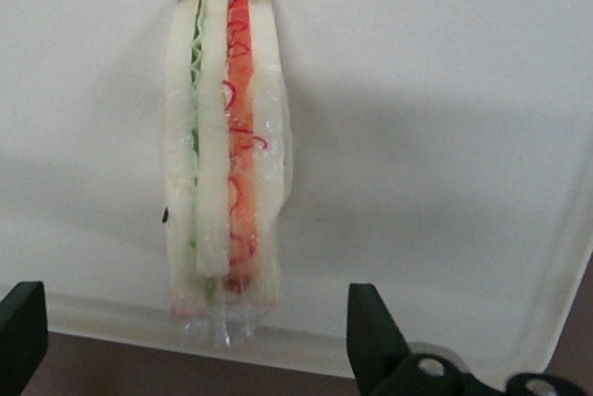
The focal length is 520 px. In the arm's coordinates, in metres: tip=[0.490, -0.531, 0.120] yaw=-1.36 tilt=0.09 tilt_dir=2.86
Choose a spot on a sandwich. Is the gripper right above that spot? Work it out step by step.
Sandwich: at (223, 156)
Going straight down, the gripper lands at: (211, 237)
Gap right in the image ≈ 0.004 m
Gap up in the image ≈ 0.029 m
Image right, in the arm's axes = (cos(yaw), sin(yaw)) = (cos(-1.36), sin(-1.36)) = (0.209, -0.978)
Image up, in the arm's axes = (-sin(yaw), cos(yaw)) = (0.978, 0.209)
Move = gap right * image right + gap up * image up = 0.004 * (0.209, -0.978) + 0.029 * (0.978, 0.209) = (0.029, 0.002) m
New position = tip + move = (0.490, -0.531) + (0.029, 0.002) = (0.519, -0.529) m
Distance to move = sqrt(0.029^2 + 0.002^2) = 0.029 m
Lined up (within 0.02 m)? 0.029 >= 0.02, so no
